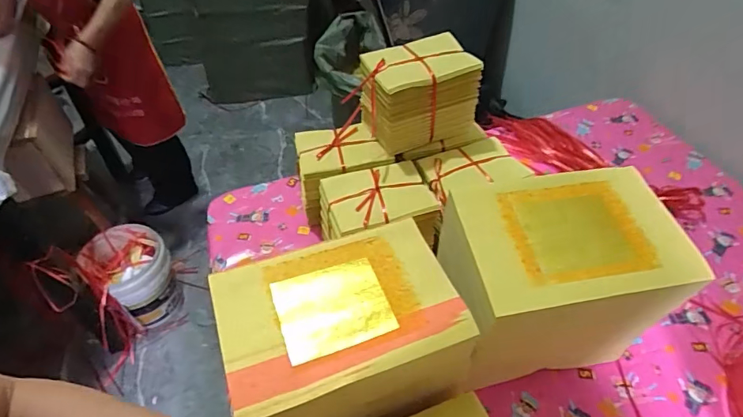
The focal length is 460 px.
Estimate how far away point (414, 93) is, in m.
0.712
